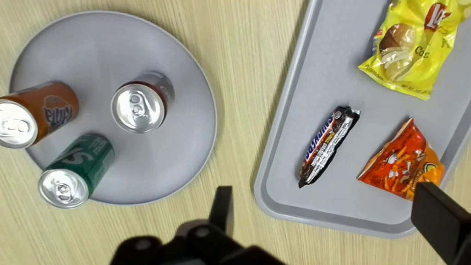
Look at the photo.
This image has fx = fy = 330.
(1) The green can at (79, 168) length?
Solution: 10.9 cm
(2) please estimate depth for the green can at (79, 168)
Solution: 38.1 cm
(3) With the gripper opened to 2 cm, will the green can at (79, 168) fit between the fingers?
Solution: No
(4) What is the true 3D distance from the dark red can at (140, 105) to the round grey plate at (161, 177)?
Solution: 16.8 cm
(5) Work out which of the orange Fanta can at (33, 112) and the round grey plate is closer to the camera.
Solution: The orange Fanta can
